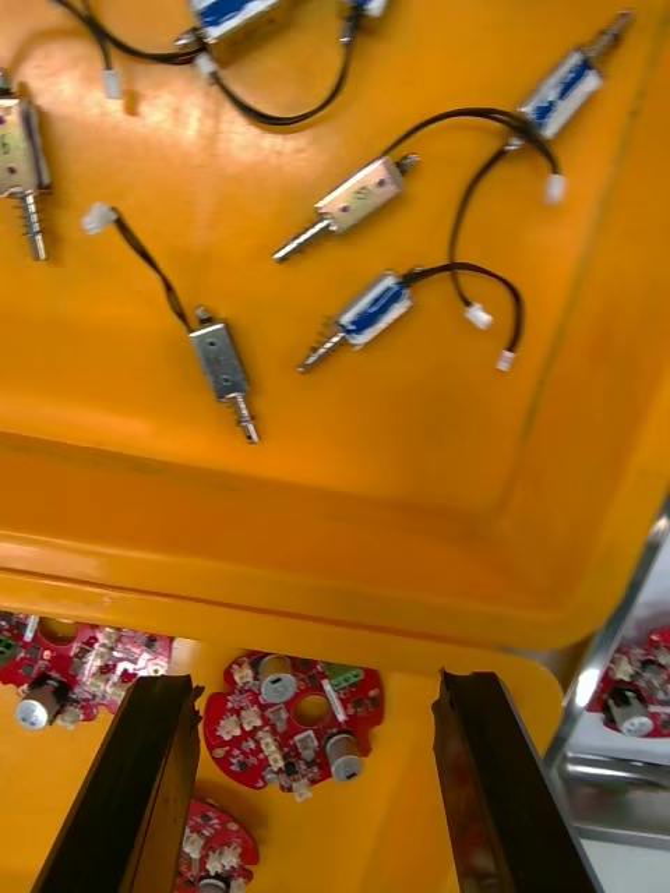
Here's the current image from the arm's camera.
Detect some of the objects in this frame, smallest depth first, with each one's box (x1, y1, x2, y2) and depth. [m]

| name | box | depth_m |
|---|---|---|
| small metal solenoid | [274, 155, 419, 262] | 0.191 |
| small metal solenoid | [297, 272, 413, 374] | 0.207 |
| small metal solenoid | [190, 307, 260, 444] | 0.212 |
| yellow plastic tray | [0, 0, 670, 647] | 0.246 |
| red circuit board | [0, 613, 172, 727] | 0.252 |
| red circuit board | [204, 652, 384, 801] | 0.270 |
| red circuit board | [176, 800, 260, 893] | 0.290 |
| yellow plastic tray | [0, 608, 561, 893] | 0.304 |

